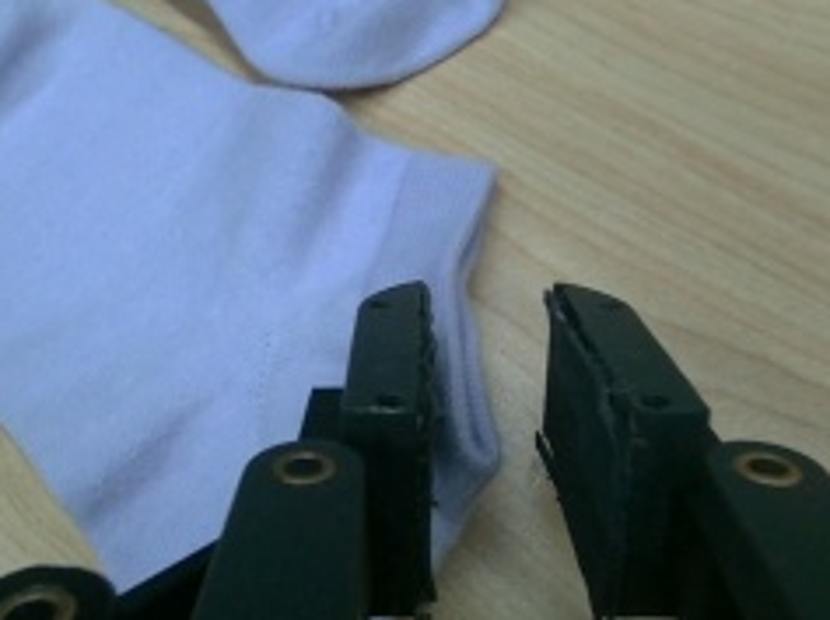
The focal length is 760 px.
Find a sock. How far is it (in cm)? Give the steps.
Position in the image: (117, 218)
Opposite edges: (52, 484), (227, 79)
Size in pixels = sqrt((227 - 52)^2 + (484 - 79)^2) = 441 px
Actual size: about 8.7 cm
Distance from the camera = focal length * actual size / size in pixels = 760 * 8.7 / 441 = 15.0 cm
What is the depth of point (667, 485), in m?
0.073
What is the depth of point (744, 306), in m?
0.128
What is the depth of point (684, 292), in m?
0.131
